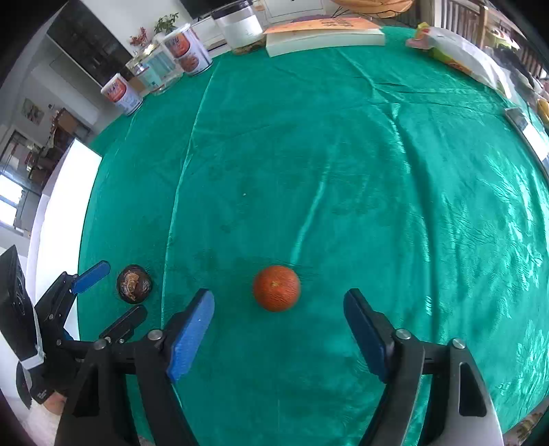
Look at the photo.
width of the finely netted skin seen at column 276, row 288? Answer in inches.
1.2 inches
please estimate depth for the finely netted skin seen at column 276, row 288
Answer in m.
0.128 meters
